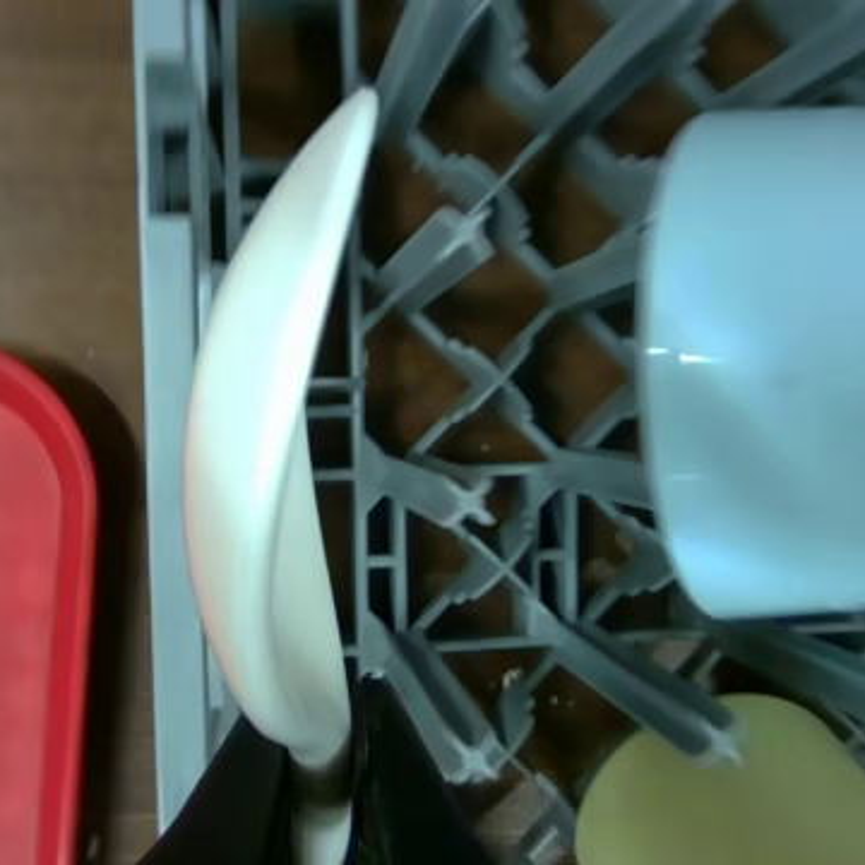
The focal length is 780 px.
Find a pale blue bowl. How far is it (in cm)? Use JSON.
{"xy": [820, 361], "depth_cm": 13.9}
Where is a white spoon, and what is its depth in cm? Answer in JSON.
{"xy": [275, 457], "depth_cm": 7.4}
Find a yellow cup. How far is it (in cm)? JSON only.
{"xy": [738, 794], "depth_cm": 17.6}
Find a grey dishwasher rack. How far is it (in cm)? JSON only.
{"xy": [169, 287], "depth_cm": 14.6}
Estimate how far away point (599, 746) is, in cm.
25.4
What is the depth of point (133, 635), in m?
0.24
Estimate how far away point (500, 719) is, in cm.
24.5
